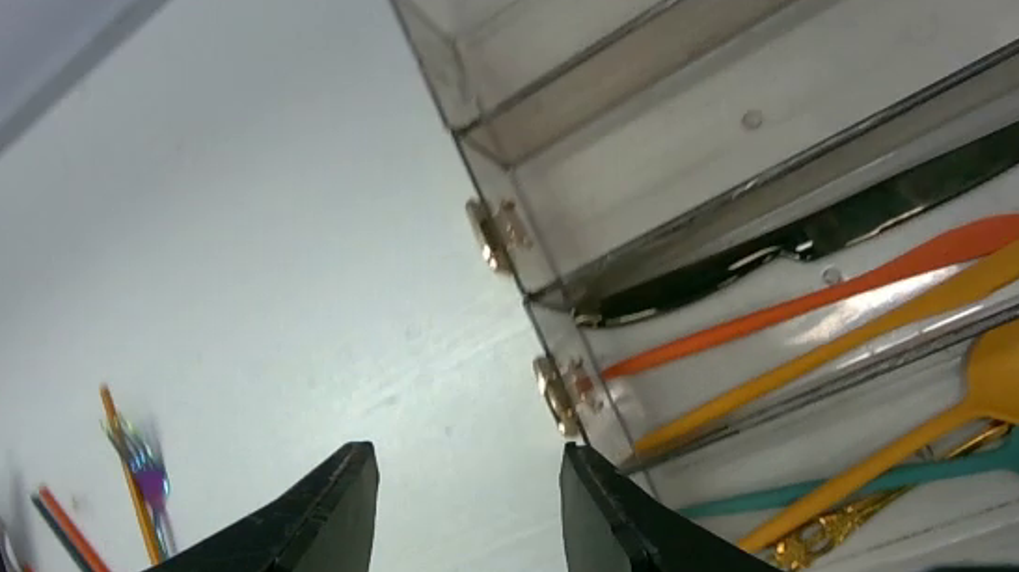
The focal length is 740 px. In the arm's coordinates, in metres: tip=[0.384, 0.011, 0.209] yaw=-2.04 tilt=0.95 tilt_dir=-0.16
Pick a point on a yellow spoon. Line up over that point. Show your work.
Yellow spoon: at (990, 274)
Where the gripper would land: (646, 415)
Offset right in the image ≈ 0.135 m
Offset up in the image ≈ 0.057 m
Image right, in the arm's axes = (cos(yaw), sin(yaw)) = (cos(-2.04), sin(-2.04)) = (-0.452, -0.892)
Image up, in the arm's axes = (-sin(yaw), cos(yaw)) = (0.892, -0.452)
Move = offset right × image right + offset up × image up = 0.135 × (-0.452, -0.892) + 0.057 × (0.892, -0.452) = (-0.010, -0.146) m
Goal = tip + move = (0.384, 0.011) + (-0.010, -0.146) = (0.374, -0.135) m
Distance to move = √((-0.010)² + (-0.146)²) = 0.146 m
Lined up already (within 0.02 m)? 0.146 ≥ 0.02, so no
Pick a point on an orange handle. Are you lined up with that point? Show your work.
Orange handle: at (965, 243)
Where the gripper would land: (646, 415)
Offset right in the image ≈ 0.127 m
Offset up in the image ≈ 0.070 m
Image right, in the arm's axes = (cos(yaw), sin(yaw)) = (cos(-2.04), sin(-2.04)) = (-0.452, -0.892)
Image up, in the arm's axes = (-sin(yaw), cos(yaw)) = (0.892, -0.452)
Move = offset right × image right + offset up × image up = 0.127 × (-0.452, -0.892) + 0.070 × (0.892, -0.452) = (0.005, -0.145) m
Goal = tip + move = (0.384, 0.011) + (0.005, -0.145) = (0.389, -0.134) m
Distance to move = √(0.005² + (-0.145)²) = 0.145 m
Lined up (within 0.02 m)? 0.145 ≥ 0.02, so no
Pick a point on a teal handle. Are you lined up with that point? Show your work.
Teal handle: at (921, 472)
Where the gripper would land: (646, 415)
Offset right in the image ≈ 0.109 m
Offset up in the image ≈ -0.020 m
Image right, in the arm's axes = (cos(yaw), sin(yaw)) = (cos(-2.04), sin(-2.04)) = (-0.452, -0.892)
Image up, in the arm's axes = (-sin(yaw), cos(yaw)) = (0.892, -0.452)
Move = offset right × image right + offset up × image up = 0.109 × (-0.452, -0.892) + (-0.020) × (0.892, -0.452) = (-0.067, -0.088) m
Goal = tip + move = (0.384, 0.011) + (-0.067, -0.088) = (0.317, -0.077) m
Distance to move = √((-0.067)² + (-0.088)²) = 0.111 m
Lined up (within 0.02 m)? 0.111 ≥ 0.02, so no
